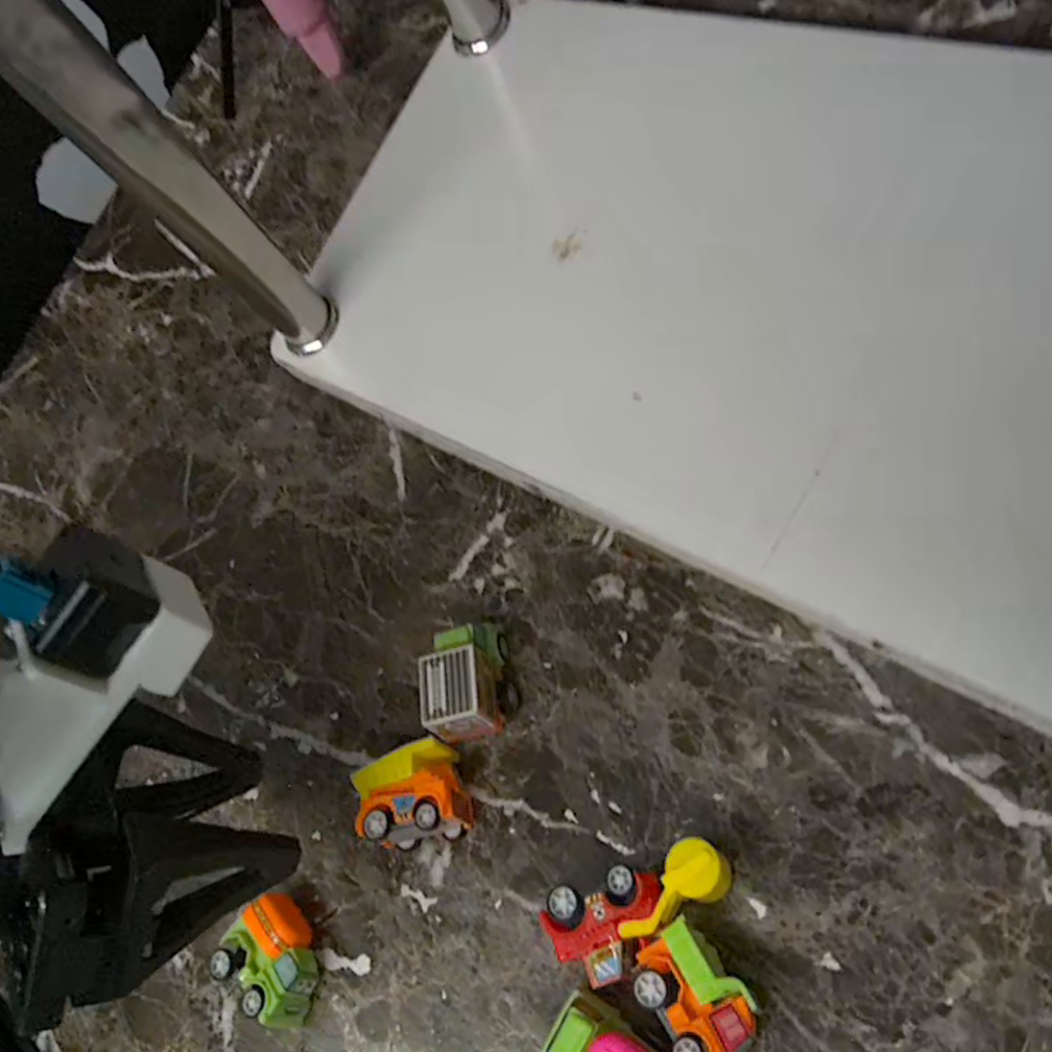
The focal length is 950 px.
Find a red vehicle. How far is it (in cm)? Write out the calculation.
Location: (579, 921)
Edge pixels: (574, 962), (619, 866)
Apparent size = √((619 − 574)² + (962 − 866)²) = 106 px
Physical size ≈ 3.7 cm
Depth = focal length × physical size ÷ apparent size = 950 × 3.7 ÷ 106 = 33.2 cm
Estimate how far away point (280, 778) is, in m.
0.469
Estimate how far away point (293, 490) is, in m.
0.521
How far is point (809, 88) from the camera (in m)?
0.367
